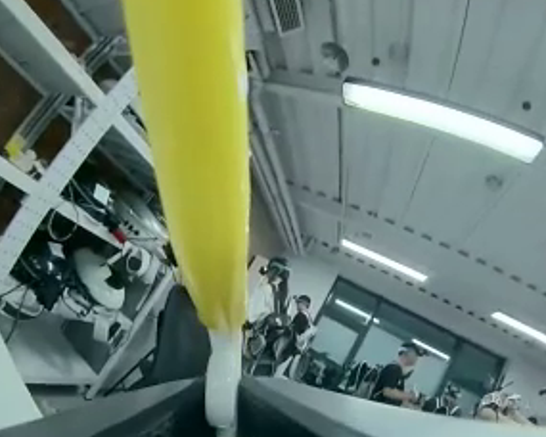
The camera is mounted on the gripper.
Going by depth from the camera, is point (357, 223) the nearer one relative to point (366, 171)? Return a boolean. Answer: False
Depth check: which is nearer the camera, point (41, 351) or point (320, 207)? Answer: Point (41, 351)
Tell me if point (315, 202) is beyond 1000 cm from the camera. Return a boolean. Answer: False
